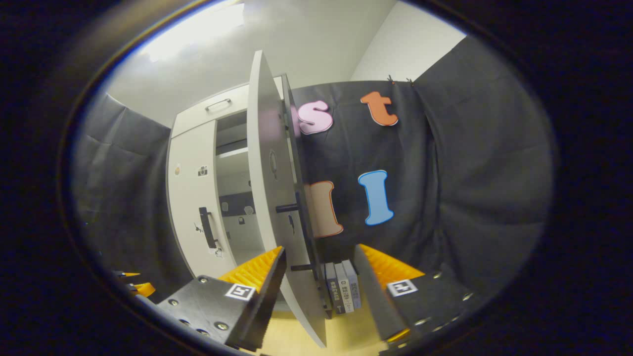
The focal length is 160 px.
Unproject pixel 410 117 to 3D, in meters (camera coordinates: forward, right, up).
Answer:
(0.299, 0.219, 0.172)

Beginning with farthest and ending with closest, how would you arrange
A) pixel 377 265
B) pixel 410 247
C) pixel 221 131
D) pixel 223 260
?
pixel 410 247, pixel 221 131, pixel 223 260, pixel 377 265

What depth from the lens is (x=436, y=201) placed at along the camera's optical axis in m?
0.284

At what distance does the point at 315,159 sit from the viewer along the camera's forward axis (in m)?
0.321

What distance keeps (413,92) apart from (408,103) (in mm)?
56

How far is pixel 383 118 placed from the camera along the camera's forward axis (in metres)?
0.314

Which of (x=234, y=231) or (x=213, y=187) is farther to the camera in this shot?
(x=234, y=231)

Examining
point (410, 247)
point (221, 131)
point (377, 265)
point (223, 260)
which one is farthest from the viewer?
point (410, 247)

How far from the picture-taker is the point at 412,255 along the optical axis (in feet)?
0.996

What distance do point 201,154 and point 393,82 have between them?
1.586ft

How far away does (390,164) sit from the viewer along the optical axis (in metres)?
0.309

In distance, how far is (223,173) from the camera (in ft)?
0.857

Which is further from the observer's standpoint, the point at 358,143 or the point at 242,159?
the point at 358,143

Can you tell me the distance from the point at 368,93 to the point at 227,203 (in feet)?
1.419

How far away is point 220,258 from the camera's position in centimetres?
15.3

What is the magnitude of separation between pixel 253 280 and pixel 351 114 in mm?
368

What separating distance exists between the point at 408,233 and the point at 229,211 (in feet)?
1.272

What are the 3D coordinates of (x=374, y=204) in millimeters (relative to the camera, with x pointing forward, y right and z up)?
(309, 117, -54)

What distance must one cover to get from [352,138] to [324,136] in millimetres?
60

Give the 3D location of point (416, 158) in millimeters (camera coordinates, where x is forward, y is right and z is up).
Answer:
(296, 216, 57)

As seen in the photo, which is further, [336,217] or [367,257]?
[336,217]

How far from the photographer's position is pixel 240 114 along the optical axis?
18.5 centimetres

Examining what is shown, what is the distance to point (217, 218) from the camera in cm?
15.6
